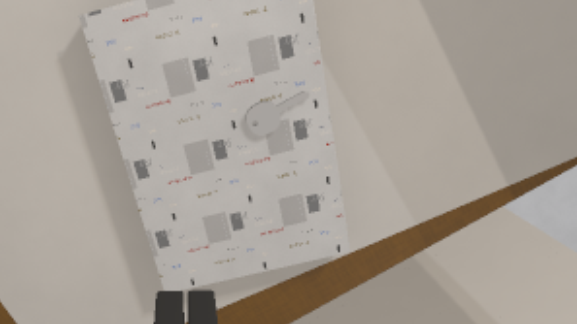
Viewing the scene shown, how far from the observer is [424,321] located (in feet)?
2.713

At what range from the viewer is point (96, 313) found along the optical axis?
0.379 m

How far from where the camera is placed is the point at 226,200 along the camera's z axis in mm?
356

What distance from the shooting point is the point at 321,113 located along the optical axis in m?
0.352

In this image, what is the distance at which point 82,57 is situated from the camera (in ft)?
1.041

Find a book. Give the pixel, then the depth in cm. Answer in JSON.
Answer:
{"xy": [201, 132], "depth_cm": 33.6}

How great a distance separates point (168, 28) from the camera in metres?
0.310

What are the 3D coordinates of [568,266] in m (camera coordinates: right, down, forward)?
(0.379, 0.151, 0.802)

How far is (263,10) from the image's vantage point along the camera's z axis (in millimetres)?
322

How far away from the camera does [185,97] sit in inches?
12.86

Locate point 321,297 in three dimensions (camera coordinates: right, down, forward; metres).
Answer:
(0.023, 0.113, 0.420)

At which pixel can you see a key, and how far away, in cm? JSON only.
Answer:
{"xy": [271, 113], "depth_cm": 34.1}
